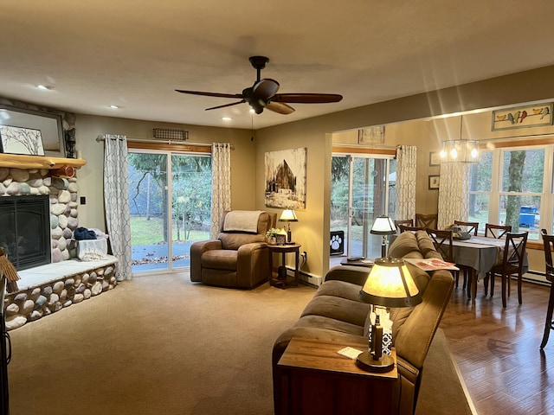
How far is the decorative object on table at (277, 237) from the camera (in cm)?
571.9
